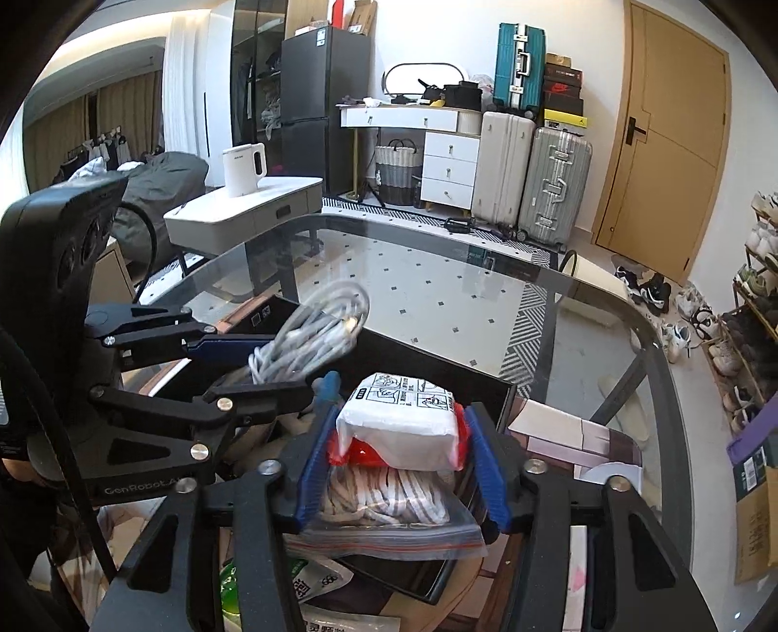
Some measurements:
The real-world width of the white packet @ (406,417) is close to 0.044m.
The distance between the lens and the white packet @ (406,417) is 0.107m.
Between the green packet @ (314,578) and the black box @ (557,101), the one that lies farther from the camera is the black box.
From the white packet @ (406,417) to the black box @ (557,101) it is 1.926m.
